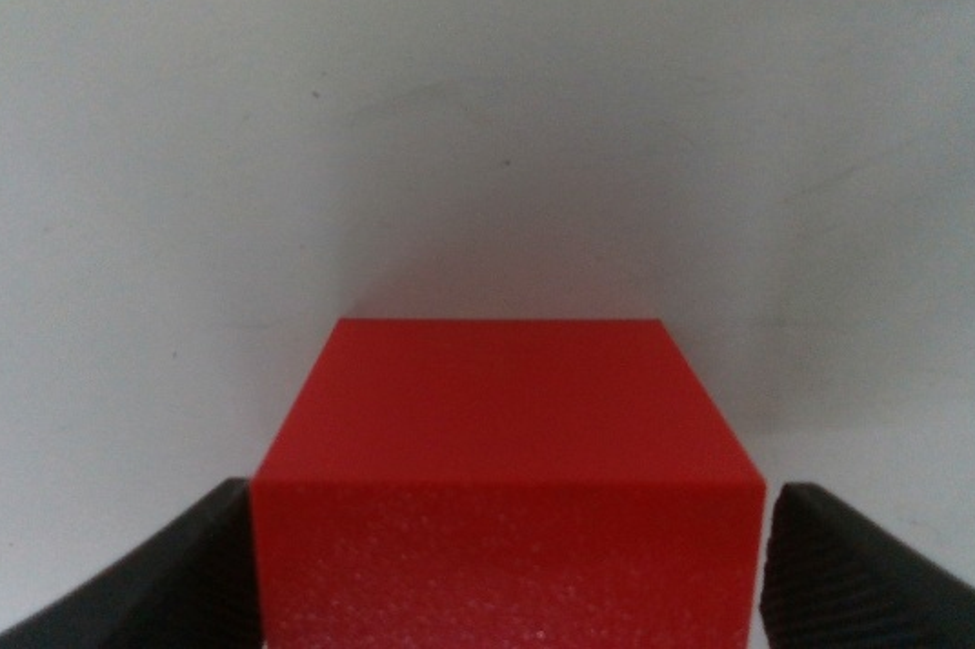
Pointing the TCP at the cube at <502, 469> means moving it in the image up.
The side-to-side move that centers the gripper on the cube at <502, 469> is 3 millimeters left.
